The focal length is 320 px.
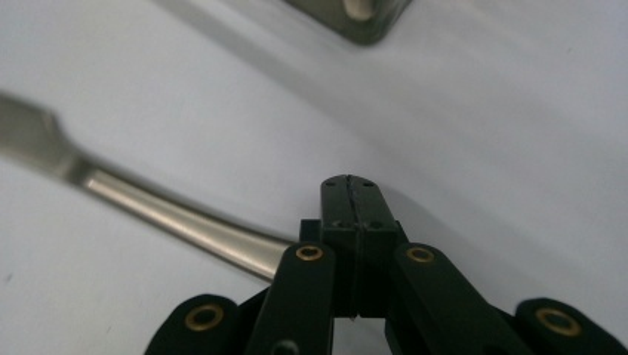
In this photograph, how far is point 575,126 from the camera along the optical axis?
118 mm

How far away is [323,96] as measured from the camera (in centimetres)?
12.3

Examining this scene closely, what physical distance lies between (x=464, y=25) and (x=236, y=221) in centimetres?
11.8

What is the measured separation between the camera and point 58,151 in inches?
4.70

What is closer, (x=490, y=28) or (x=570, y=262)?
(x=570, y=262)

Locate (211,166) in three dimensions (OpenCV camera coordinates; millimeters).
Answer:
(-37, -4, 117)

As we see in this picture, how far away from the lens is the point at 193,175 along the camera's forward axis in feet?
0.383

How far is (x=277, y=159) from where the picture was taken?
0.118 m

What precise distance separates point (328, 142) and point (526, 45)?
89 mm

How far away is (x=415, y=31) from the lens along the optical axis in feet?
0.425

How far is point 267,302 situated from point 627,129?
14.3 centimetres

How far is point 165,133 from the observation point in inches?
4.76

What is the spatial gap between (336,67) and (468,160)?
0.061 meters

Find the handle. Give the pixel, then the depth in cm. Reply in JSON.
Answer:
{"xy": [184, 222], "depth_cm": 11.2}

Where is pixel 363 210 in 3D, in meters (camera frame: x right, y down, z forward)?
(0.012, 0.008, 0.081)

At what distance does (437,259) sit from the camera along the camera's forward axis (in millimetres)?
70
